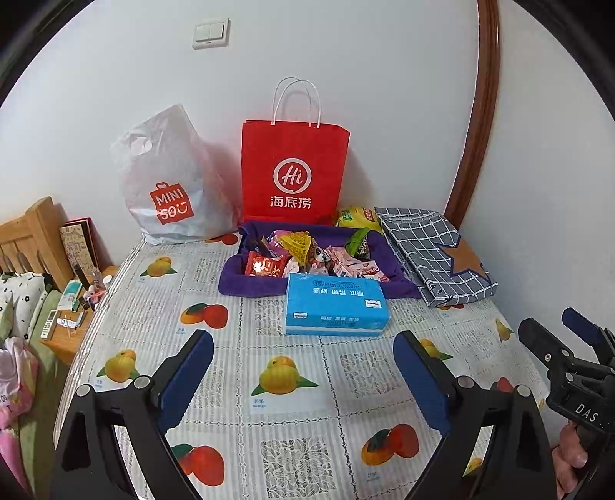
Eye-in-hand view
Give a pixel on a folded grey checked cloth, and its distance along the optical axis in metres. (x=434, y=254), 0.549 m
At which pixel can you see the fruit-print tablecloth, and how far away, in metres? (x=269, y=346), 0.334 m
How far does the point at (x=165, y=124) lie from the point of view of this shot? 0.317 m
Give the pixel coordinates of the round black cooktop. no round black cooktop in this image
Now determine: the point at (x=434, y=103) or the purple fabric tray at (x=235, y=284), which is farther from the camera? the point at (x=434, y=103)
